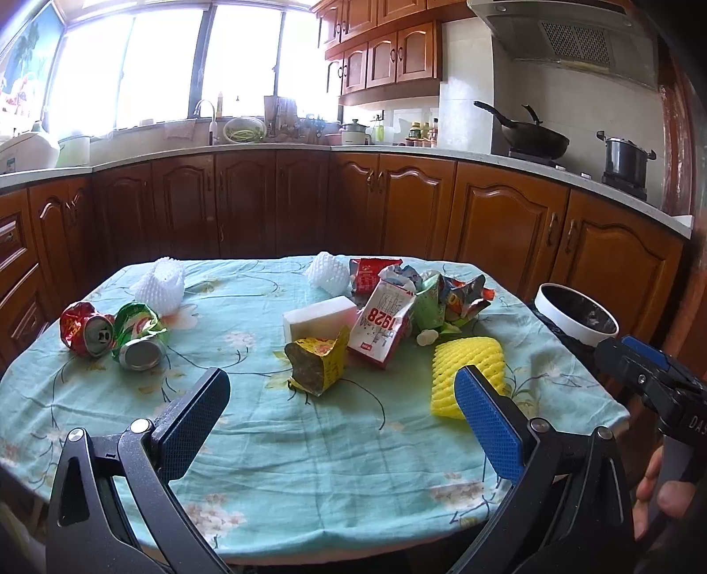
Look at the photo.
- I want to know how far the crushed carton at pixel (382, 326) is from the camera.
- 28.3 cm
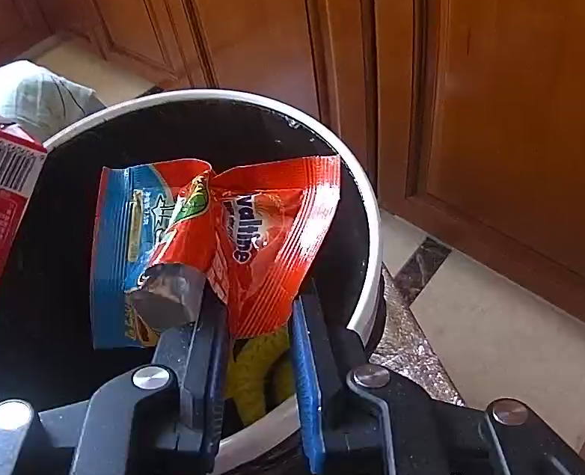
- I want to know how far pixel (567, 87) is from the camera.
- 38.3 cm
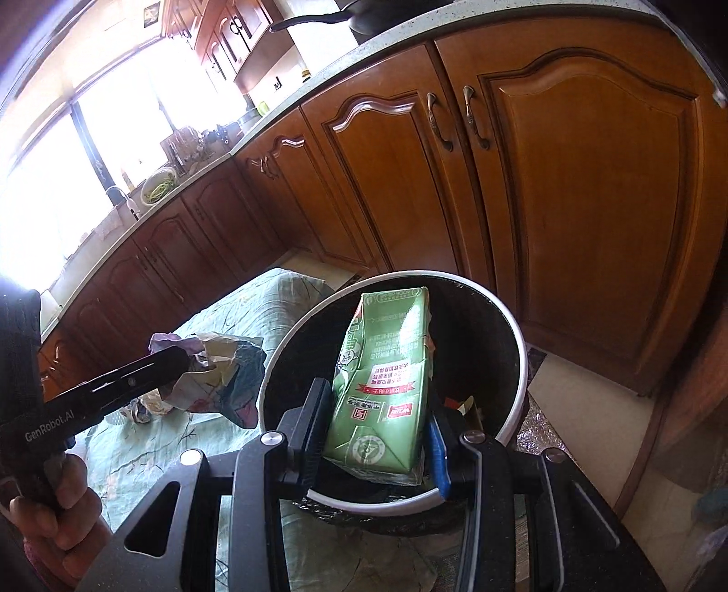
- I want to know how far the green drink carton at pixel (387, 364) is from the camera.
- 11.4 cm
